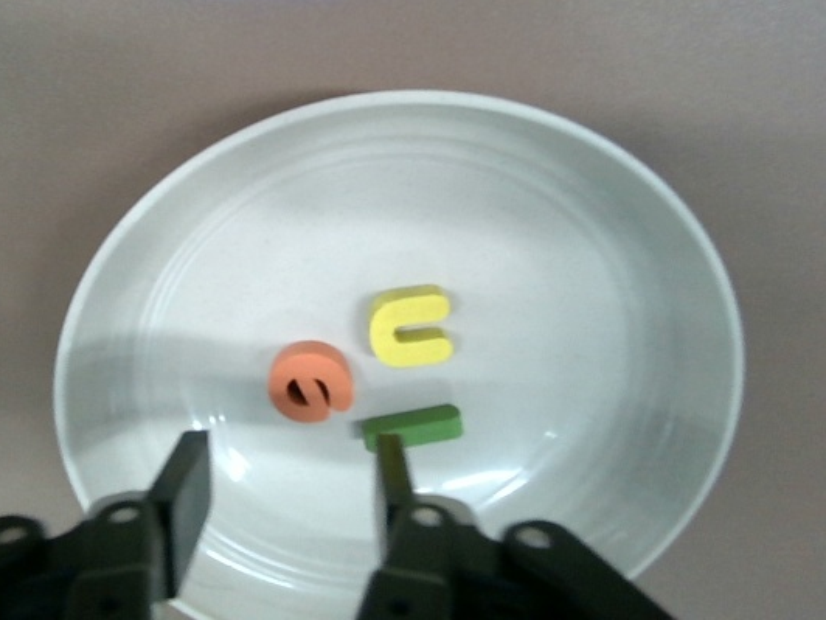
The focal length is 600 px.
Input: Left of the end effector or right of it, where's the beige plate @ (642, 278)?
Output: right
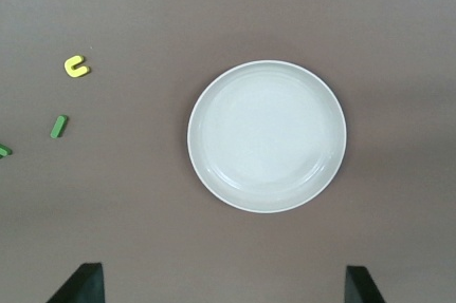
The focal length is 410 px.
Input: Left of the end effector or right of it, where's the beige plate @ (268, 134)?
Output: right
